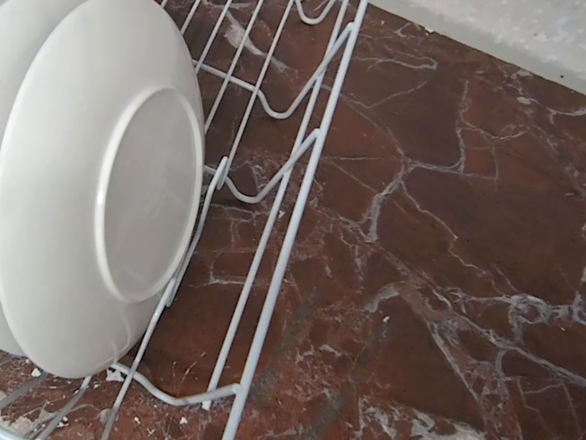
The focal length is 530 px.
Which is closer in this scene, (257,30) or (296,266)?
(296,266)

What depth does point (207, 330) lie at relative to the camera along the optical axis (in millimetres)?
371

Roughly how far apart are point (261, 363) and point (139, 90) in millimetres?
199

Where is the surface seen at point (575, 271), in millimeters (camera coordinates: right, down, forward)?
(211, 35, 476)

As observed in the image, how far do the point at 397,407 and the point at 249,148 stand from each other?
20.5cm

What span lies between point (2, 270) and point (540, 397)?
372mm

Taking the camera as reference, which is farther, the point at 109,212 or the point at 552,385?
the point at 552,385

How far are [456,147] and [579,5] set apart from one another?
0.179 m

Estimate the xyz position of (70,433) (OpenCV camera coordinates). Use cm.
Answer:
(-14.0, 12.5, 32.1)

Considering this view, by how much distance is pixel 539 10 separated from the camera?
553mm

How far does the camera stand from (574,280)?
1.549ft

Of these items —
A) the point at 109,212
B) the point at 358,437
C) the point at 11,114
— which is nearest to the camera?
the point at 11,114

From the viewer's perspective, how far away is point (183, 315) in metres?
0.369

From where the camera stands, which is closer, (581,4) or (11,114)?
(11,114)

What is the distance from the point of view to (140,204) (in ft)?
0.914

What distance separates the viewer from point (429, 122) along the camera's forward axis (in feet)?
1.629

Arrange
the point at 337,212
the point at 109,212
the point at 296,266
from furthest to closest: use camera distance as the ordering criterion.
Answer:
the point at 337,212
the point at 296,266
the point at 109,212

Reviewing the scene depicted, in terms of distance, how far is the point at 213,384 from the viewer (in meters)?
0.356

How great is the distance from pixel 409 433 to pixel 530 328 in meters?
0.126

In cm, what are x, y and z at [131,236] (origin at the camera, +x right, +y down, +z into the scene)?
(-8.7, 0.8, 27.3)

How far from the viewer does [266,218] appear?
1.367 feet

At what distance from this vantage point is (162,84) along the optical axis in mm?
273
